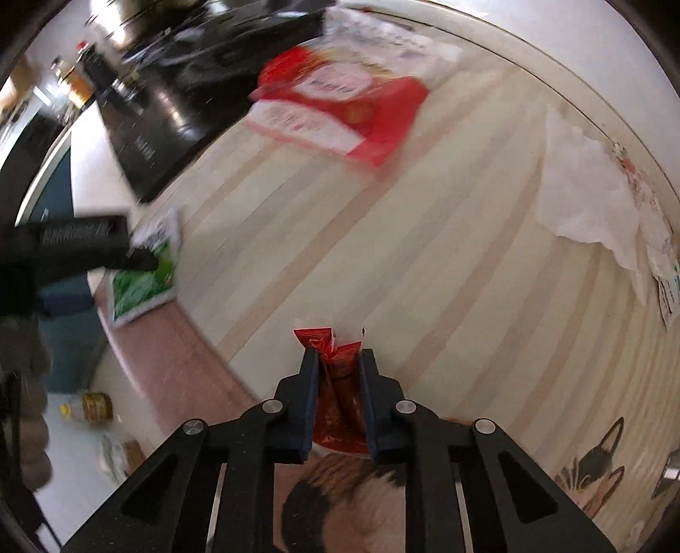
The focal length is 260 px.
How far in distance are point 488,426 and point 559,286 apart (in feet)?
0.493

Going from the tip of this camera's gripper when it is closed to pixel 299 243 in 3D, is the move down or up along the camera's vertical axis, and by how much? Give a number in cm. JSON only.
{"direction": "up", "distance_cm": 6.6}

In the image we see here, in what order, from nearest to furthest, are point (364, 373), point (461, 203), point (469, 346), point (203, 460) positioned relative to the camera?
1. point (203, 460)
2. point (364, 373)
3. point (469, 346)
4. point (461, 203)

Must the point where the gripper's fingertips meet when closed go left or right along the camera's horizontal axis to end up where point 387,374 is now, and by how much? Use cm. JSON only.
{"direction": "right", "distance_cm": 2.7}

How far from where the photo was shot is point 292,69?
0.191 meters

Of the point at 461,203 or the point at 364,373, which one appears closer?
the point at 364,373

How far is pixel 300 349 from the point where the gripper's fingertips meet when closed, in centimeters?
3.4

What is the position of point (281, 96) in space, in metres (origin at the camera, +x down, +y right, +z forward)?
(-0.180, -0.054, 0.193)

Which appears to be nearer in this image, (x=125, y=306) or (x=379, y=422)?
(x=379, y=422)

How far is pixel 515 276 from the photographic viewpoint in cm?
15.2

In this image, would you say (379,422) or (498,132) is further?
(498,132)

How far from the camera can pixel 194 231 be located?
17.7 cm

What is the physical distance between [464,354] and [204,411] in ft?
0.571

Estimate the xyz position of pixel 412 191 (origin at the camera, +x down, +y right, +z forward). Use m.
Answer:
(-0.068, 0.051, 0.169)

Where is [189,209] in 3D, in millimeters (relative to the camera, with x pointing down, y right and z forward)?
(-65, -122, 182)

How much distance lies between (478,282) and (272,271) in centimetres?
13.4

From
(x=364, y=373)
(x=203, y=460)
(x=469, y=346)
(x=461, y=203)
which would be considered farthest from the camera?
(x=461, y=203)

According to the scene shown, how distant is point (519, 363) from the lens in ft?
0.456

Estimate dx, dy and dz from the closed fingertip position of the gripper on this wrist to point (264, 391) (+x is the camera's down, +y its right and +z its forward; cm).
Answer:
(2.6, -4.7, 1.8)

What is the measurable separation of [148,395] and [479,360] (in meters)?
0.238

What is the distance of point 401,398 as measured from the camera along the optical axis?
0.087m

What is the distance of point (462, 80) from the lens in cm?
20.3

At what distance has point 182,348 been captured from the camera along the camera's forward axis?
158 millimetres

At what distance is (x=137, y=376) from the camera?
15.6cm

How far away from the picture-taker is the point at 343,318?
6.12 inches

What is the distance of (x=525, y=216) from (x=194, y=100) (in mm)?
377
